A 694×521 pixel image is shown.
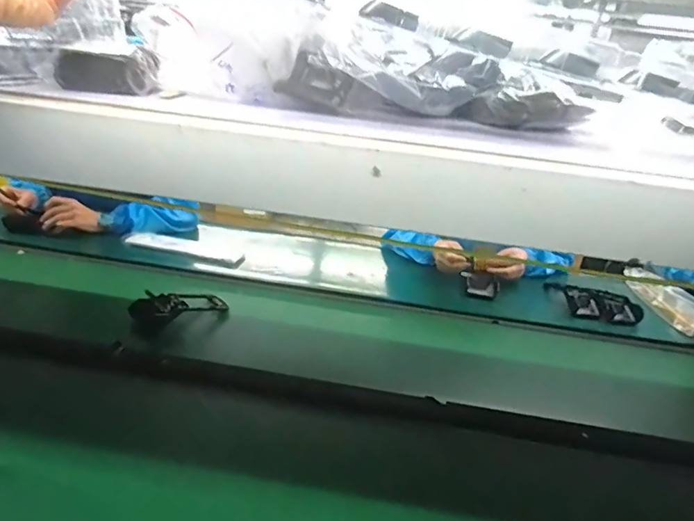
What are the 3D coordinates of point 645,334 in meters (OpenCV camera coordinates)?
(0.664, 0.164, 1.044)

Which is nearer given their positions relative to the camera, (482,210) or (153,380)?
(482,210)

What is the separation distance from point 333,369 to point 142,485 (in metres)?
0.366

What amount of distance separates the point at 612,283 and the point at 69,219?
143.9cm

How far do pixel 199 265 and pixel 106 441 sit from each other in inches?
19.58

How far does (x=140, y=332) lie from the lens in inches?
32.60

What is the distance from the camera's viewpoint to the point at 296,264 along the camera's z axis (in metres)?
1.339

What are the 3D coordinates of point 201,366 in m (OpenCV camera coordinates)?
(-0.256, 0.185, 0.801)

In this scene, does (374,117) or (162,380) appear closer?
(374,117)

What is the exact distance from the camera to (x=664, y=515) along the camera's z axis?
0.623 metres

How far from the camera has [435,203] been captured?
28.7 centimetres

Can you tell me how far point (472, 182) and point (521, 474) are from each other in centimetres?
60.8

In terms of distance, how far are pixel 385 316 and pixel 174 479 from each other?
522mm

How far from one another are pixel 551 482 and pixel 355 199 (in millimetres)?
629

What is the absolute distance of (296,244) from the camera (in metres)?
1.345

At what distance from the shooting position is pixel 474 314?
3.595 ft

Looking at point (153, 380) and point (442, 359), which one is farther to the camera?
point (442, 359)

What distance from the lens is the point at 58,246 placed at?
1.158 meters

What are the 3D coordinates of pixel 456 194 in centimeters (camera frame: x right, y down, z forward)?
(6.6, -4.0, 28.4)

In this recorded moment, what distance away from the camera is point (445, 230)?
0.294 meters

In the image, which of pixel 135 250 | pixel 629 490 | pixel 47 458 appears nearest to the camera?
pixel 47 458

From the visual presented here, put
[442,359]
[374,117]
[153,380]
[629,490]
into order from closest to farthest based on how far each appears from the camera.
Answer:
[374,117] < [629,490] < [153,380] < [442,359]

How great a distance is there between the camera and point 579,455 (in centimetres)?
71.5
